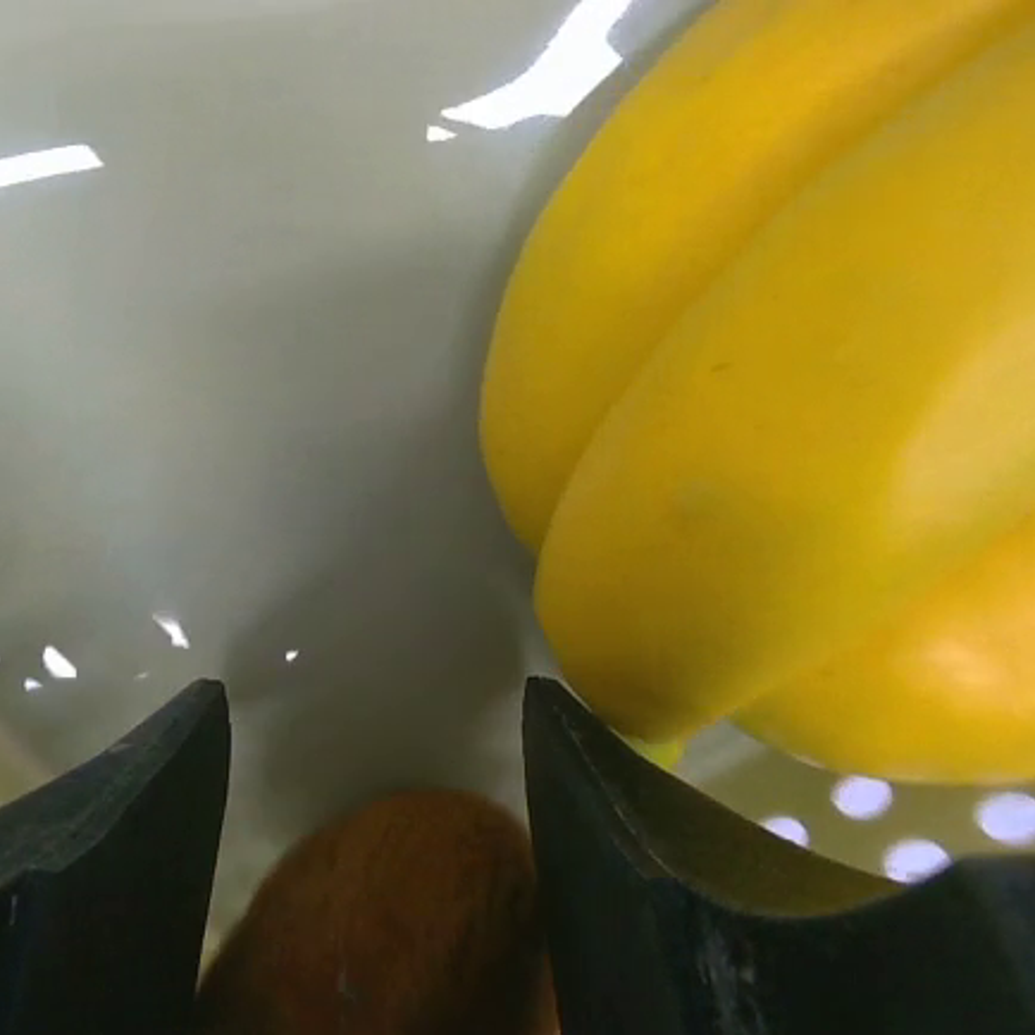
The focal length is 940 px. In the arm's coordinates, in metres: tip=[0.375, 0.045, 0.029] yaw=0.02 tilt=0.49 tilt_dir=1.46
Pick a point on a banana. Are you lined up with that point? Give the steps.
Banana: pixel (931, 346)
Going straight down, the gripper lands at: (376, 674)
Offset right in the picture ≈ 0.042 m
Offset up in the picture ≈ 0.063 m
Picture right, in the arm's axes = (cos(yaw), sin(yaw)) = (cos(0.02), sin(0.02)) = (1.000, 0.020)
Picture up, in the arm's axes = (-sin(yaw), cos(yaw)) = (-0.020, 1.000)
Move = offset right × picture right + offset up × picture up = 0.042 × (1.000, 0.020) + 0.063 × (-0.020, 1.000) = (0.041, 0.064) m
Goal = tip + move = (0.375, 0.045) + (0.041, 0.064) = (0.416, 0.109) m
Length of the move = √(0.041² + 0.064²) = 0.076 m
Lined up (within 0.02 m)? 0.076 ≥ 0.02, so no
